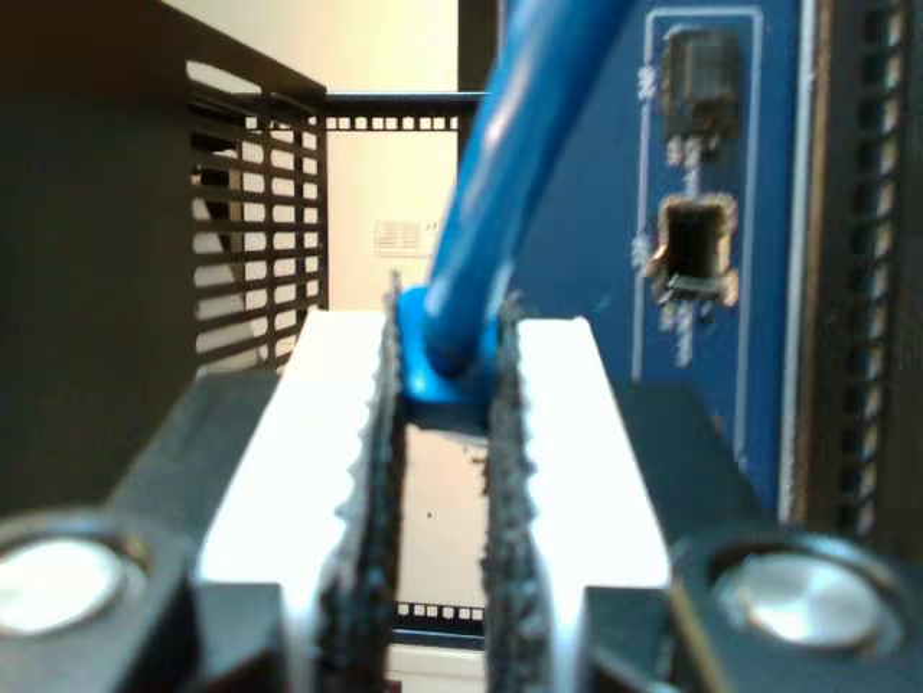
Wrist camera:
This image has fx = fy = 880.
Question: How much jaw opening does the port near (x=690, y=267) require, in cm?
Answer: That'd be about 1.1 cm.

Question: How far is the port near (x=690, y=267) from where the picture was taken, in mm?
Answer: 135 mm.

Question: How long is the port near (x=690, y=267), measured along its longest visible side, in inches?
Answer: Best guess, 0.6 in.

